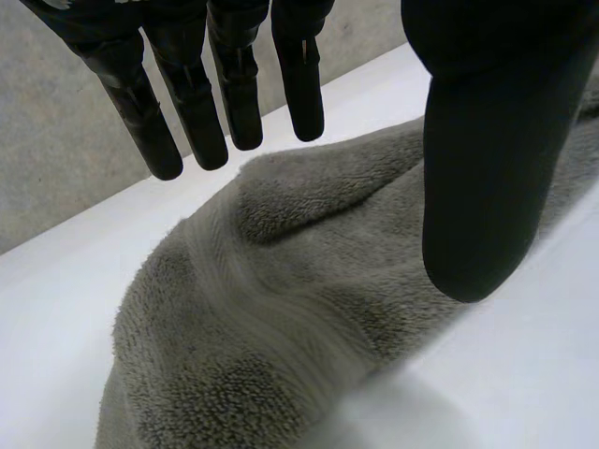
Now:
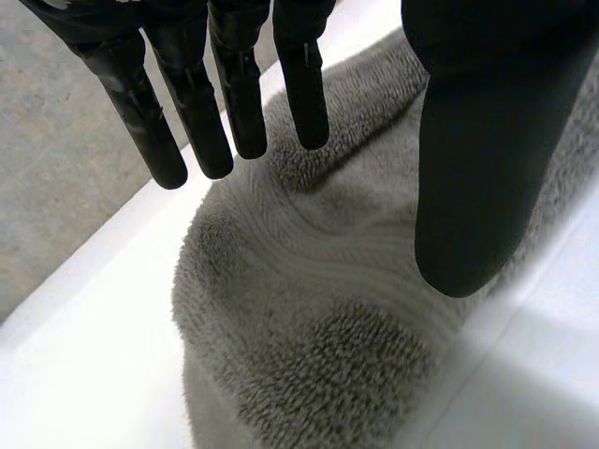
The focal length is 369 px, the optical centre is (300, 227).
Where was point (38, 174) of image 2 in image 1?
[29, 152]
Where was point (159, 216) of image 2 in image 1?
[133, 222]
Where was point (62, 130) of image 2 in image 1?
[64, 118]
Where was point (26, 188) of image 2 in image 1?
[13, 162]
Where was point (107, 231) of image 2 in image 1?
[79, 221]
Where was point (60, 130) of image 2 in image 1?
[63, 118]
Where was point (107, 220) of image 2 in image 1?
[82, 210]
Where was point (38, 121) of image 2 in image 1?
[45, 104]
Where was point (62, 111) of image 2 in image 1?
[70, 101]
